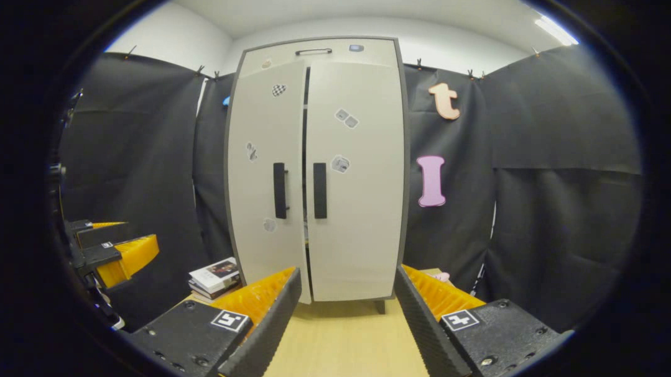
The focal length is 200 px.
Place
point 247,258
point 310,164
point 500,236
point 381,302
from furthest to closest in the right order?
point 500,236, point 381,302, point 247,258, point 310,164

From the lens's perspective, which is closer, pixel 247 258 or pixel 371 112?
pixel 371 112

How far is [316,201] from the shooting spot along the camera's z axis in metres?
0.451

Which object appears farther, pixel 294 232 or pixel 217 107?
pixel 217 107

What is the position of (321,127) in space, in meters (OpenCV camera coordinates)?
(-0.032, -0.160, 0.439)

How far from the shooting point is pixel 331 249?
47.9 cm

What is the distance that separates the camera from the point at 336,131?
0.444m

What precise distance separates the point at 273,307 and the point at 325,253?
407 millimetres

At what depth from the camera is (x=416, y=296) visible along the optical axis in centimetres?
9.2

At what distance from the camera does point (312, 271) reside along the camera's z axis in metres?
0.481

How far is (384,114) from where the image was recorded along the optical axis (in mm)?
454

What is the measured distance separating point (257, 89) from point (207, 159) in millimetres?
738

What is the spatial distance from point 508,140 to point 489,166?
0.754 ft

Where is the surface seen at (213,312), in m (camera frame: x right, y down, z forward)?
(-0.061, 0.067, 0.063)

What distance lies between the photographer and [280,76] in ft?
1.442

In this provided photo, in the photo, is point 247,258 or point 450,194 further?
point 450,194

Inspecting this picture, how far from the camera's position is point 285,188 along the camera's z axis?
18.35 inches

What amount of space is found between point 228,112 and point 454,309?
65.9 cm

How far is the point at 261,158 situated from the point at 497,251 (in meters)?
1.382

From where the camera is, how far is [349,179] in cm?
46.2

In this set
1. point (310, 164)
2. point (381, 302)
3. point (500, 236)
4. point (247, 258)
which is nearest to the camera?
point (310, 164)

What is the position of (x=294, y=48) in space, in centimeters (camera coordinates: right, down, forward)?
(-13.6, -50.5, 46.7)

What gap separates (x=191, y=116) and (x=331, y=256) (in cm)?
114.0
